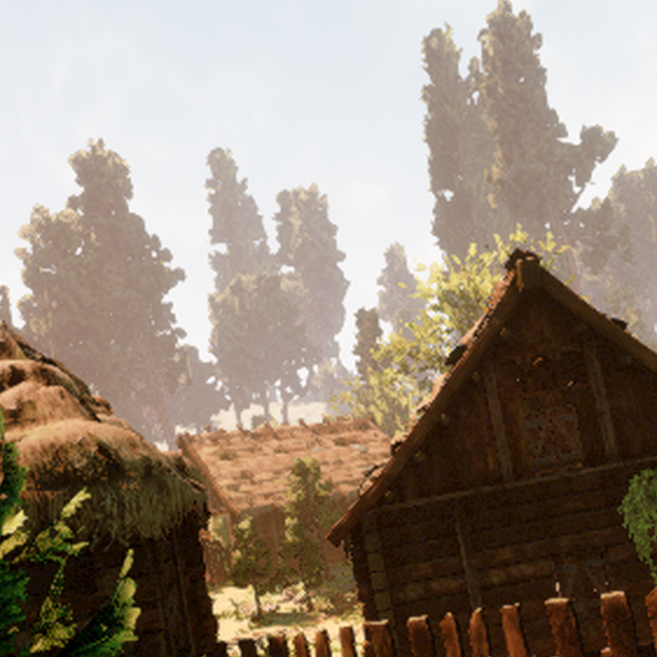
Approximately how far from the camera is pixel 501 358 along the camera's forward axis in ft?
48.0

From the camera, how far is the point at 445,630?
8.28 m

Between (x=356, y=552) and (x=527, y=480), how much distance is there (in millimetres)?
3542

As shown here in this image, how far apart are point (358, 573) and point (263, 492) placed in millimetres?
23802

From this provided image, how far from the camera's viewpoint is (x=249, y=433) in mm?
41359

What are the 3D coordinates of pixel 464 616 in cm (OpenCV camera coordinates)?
(258, 549, 1333)

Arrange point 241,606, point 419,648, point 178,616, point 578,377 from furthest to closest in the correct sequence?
point 241,606
point 578,377
point 178,616
point 419,648

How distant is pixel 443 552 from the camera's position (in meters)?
13.6

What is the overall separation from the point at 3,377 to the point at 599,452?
410 inches

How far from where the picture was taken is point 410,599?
44.4 ft

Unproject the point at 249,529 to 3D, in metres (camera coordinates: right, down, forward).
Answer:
(-2.80, 7.39, 26.58)

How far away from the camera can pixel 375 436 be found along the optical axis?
4500cm

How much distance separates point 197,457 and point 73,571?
29.5 meters

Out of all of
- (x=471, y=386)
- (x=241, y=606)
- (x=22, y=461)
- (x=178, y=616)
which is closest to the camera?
(x=22, y=461)

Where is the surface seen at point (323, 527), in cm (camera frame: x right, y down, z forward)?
(-15, 954, 3448)

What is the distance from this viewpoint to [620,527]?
13344 mm

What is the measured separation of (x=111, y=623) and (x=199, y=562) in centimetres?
1381

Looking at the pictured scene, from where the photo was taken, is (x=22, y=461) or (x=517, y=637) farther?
(x=22, y=461)

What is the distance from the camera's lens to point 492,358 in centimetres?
1470

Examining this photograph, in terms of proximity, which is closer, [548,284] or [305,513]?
[548,284]

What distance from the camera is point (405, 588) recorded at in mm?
13579

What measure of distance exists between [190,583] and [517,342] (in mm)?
8134

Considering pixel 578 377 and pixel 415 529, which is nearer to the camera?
pixel 415 529
